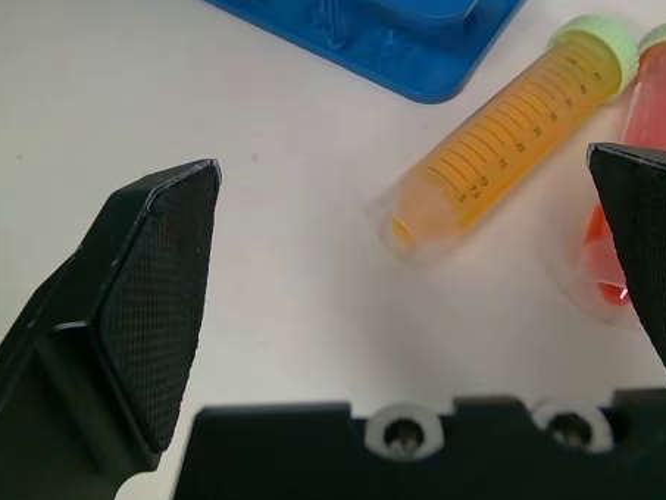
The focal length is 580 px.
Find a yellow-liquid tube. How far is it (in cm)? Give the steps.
Position in the image: (468, 172)
Edge pixels: (480, 108), (535, 166)
Size in the image = sqrt((535 - 480)**2 + (166 - 108)**2) = 80 px
Real size ~ 2.9 cm
Depth = focal length * real size / size in the image = 580 * 2.9 / 80 = 21.0 cm
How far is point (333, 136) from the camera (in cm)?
22.9
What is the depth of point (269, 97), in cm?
23.9
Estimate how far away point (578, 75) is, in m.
0.223
